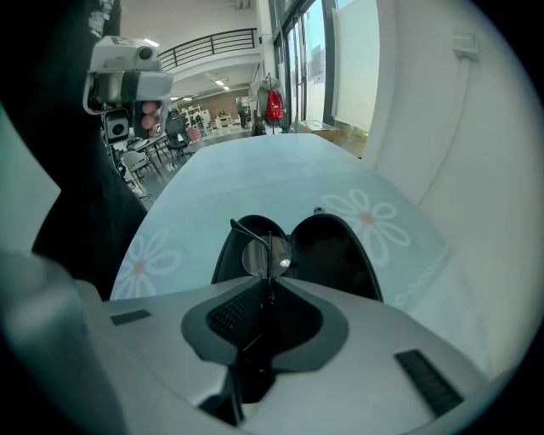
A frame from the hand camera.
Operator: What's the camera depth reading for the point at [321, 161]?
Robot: 31.4 cm
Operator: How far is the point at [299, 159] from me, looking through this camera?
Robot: 33.2 cm
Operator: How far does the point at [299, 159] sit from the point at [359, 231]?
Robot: 25.2 cm
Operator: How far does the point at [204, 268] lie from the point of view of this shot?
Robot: 14.1 cm
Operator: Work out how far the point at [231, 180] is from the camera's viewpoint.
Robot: 27.8 cm
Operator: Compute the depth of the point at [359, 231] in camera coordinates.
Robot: 15.8 cm
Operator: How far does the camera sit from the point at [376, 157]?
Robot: 46.0 cm
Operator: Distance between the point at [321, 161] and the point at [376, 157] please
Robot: 39.5 cm
